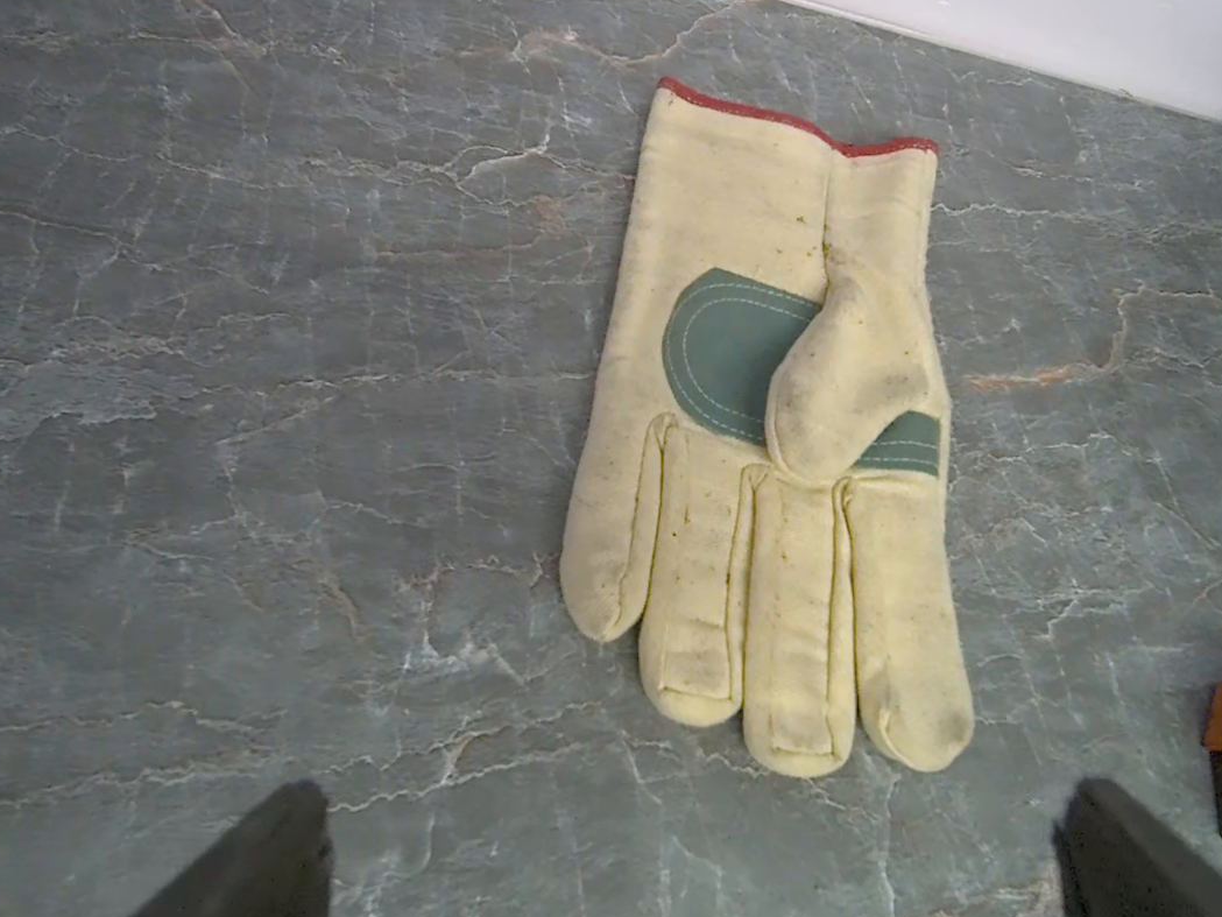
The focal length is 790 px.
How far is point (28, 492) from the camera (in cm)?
23.0
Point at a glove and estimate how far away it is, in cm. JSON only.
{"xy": [753, 534], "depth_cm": 26.5}
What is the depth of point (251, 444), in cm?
25.1
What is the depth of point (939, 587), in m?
0.27
